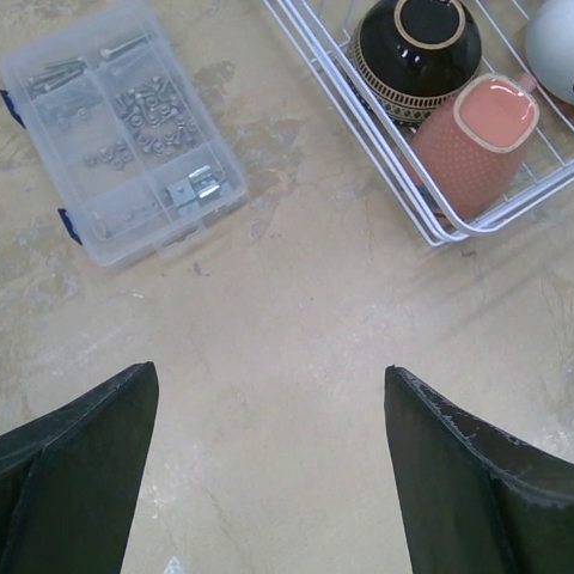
In a list sorted by decreasing x-coordinate, would an object exactly at the image centre come after or before the salmon-pink mug at (472,136)?
after

Which way should the salmon-pink mug at (472,136) slide to reach the farther side edge of the photo, left or right?
left

